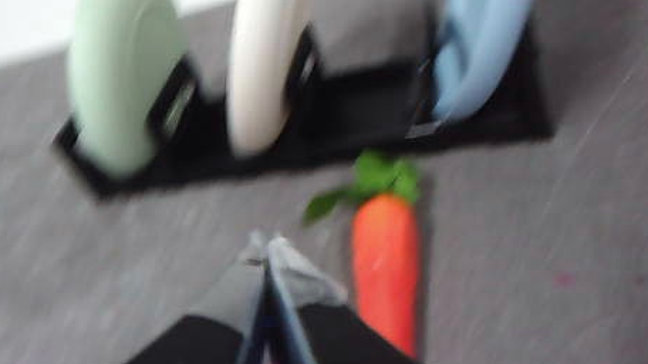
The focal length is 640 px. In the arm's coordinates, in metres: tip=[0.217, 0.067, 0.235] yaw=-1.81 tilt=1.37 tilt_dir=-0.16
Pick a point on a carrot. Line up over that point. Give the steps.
Carrot: at (385, 189)
Going straight down, the gripper lands: below the picture
Error right in the picture ~ 0.016 m
Error up in the picture ~ 0.241 m
Picture right, in the arm's axes = (cos(yaw), sin(yaw)) = (cos(-1.81), sin(-1.81)) = (-0.237, -0.972)
Picture up, in the arm's axes = (-sin(yaw), cos(yaw)) = (0.972, -0.237)
Move = error right * picture right + error up * picture up = 0.016 * (-0.237, -0.972) + 0.241 * (0.972, -0.237) = (0.230, -0.073) m
Target = tip + move = (0.217, 0.067) + (0.230, -0.073) = (0.447, -0.006) m
Distance to move = sqrt(0.230**2 + (-0.073)**2) = 0.241 m
Already lined up (within 0.02 m)? 0.241 >= 0.02, so no
